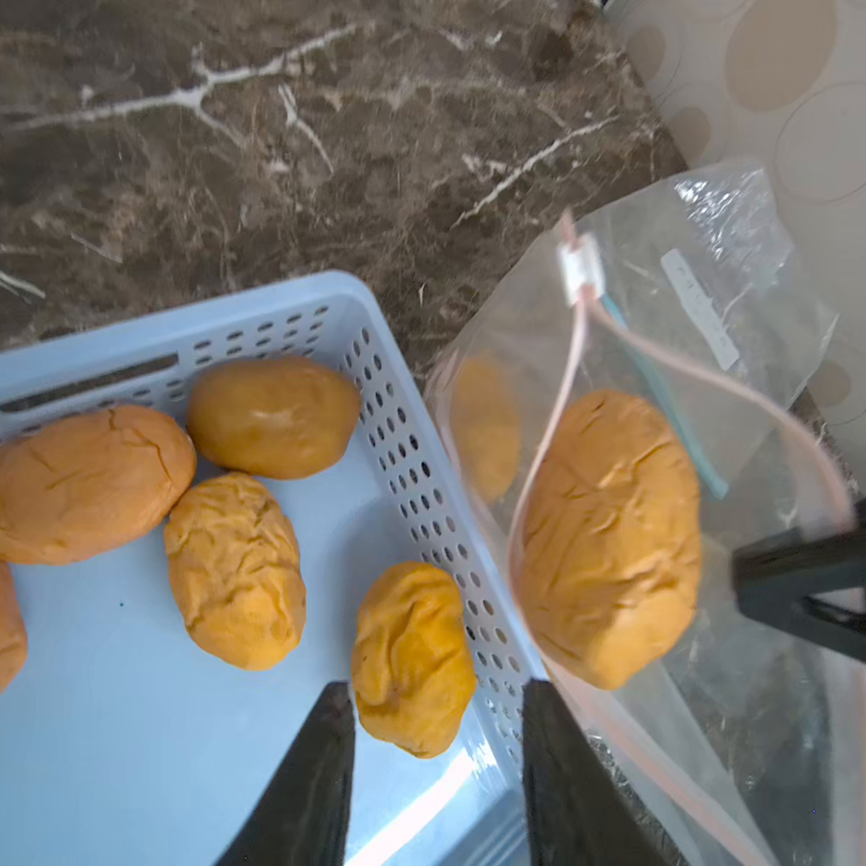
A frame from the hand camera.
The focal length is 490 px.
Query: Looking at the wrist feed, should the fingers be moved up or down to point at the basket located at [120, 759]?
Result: down
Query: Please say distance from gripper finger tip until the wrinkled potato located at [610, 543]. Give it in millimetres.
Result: 66
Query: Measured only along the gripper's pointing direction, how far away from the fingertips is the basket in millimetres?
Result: 75
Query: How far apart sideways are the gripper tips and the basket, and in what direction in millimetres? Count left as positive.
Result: 148
